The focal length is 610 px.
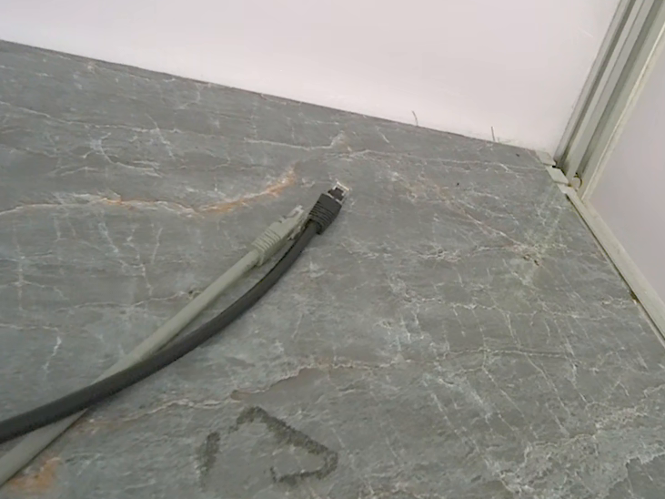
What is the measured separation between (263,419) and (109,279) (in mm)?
96

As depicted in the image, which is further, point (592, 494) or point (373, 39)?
point (373, 39)

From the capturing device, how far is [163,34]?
1.568ft

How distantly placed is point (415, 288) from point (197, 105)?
0.199 meters

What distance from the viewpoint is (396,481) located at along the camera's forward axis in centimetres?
24.0

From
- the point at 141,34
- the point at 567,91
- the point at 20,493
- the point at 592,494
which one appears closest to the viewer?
the point at 20,493

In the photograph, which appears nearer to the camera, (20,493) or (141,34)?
(20,493)

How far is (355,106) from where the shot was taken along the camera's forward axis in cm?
52.3

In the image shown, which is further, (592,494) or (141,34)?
(141,34)

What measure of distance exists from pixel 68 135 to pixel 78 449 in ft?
0.650

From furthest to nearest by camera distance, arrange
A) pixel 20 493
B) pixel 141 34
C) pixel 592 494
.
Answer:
pixel 141 34 > pixel 592 494 > pixel 20 493

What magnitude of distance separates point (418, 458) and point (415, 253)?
134mm

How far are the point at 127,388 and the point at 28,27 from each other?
0.315m

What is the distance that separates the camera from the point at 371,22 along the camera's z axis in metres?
0.487

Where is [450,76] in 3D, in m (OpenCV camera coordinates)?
(0.106, -0.141, 0.516)

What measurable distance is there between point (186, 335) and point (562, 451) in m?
0.172

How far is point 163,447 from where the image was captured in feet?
0.778

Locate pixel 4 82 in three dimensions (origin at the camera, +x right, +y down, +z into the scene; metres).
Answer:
(-0.185, -0.093, 0.404)

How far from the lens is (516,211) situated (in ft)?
1.387

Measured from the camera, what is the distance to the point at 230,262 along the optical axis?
322 millimetres

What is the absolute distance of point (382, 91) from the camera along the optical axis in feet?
1.701

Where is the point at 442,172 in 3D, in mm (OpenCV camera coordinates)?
(85, -54, 442)

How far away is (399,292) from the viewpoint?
1.079ft
